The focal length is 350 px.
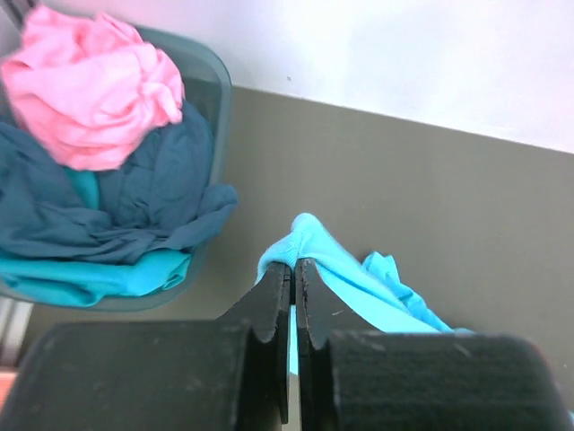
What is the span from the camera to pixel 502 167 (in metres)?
0.610

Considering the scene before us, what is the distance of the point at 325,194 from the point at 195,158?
7.78 inches

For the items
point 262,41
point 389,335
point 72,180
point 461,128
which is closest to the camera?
point 389,335

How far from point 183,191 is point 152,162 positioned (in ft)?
0.195

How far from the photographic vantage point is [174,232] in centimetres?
38.4

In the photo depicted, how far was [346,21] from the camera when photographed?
1.381ft

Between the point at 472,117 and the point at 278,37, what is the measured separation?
347 millimetres

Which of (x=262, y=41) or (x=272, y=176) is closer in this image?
(x=262, y=41)

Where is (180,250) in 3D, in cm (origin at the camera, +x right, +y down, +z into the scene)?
(-12.7, 3.9, 40.1)

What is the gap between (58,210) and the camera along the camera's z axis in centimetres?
35.0

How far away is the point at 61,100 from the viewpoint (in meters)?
0.402

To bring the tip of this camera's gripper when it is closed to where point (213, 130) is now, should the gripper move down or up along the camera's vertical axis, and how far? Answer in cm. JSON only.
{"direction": "up", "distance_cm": 13.6}

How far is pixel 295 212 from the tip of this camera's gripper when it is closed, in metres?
0.369

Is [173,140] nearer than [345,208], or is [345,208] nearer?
[173,140]

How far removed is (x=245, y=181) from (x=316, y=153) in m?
0.121

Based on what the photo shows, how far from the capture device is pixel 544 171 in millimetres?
625

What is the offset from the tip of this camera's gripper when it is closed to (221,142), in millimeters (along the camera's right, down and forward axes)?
(-90, -113, 297)

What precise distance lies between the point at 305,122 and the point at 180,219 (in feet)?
0.834

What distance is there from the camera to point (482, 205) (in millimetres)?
581

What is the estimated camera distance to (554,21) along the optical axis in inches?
15.45

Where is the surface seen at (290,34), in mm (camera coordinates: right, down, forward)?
(-2, -233, 448)

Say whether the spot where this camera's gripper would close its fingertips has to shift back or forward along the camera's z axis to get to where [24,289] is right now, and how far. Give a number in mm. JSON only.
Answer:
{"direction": "forward", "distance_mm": 186}

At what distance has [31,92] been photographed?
39.2cm

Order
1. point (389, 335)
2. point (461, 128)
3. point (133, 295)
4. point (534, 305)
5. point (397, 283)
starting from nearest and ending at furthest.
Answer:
point (389, 335)
point (133, 295)
point (397, 283)
point (534, 305)
point (461, 128)

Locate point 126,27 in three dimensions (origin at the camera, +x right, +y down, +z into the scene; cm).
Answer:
(-21.0, -23.9, 43.9)

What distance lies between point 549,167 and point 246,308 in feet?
2.401

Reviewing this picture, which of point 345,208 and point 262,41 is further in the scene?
point 345,208
